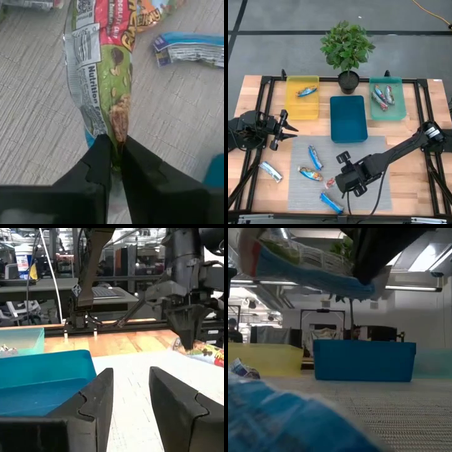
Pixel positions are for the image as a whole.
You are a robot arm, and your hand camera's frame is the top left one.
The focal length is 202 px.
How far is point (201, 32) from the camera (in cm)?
23.3
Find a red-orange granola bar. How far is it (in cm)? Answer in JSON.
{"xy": [101, 69], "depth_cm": 8.9}
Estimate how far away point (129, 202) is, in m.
0.084
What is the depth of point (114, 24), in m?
0.090
